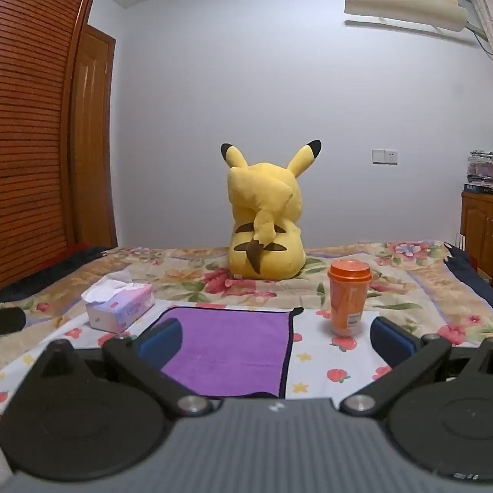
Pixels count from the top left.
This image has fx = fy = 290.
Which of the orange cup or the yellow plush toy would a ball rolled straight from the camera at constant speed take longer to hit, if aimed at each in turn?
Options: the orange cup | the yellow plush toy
the yellow plush toy

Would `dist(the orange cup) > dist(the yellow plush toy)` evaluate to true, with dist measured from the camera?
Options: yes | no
no

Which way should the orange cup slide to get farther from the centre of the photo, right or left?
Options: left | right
right

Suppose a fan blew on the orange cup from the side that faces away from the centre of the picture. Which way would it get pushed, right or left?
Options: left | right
left

